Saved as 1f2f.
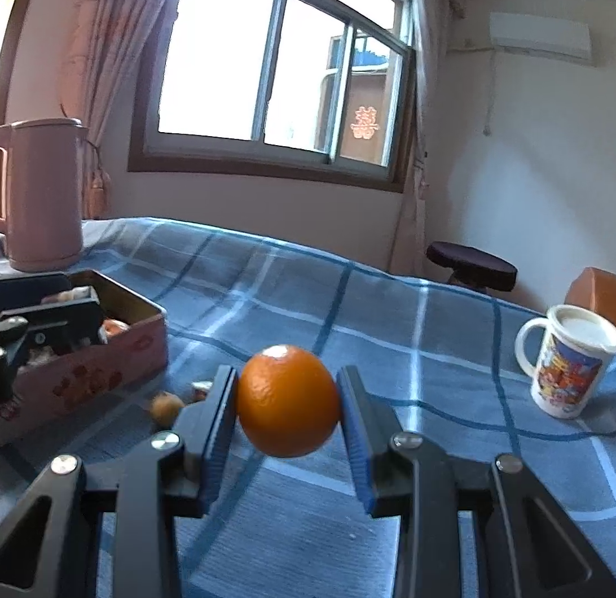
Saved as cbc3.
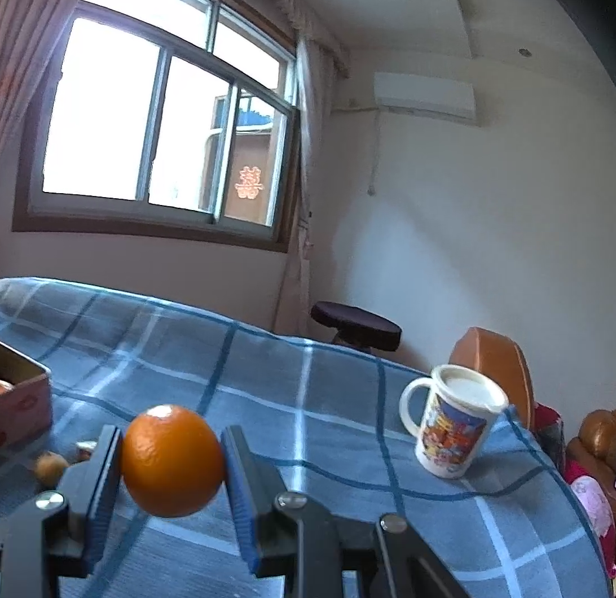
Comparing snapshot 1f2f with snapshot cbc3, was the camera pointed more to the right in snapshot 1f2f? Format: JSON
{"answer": "no"}
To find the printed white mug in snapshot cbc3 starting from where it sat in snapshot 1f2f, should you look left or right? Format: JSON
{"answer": "left"}
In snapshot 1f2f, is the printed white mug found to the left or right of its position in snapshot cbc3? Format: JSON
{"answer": "right"}
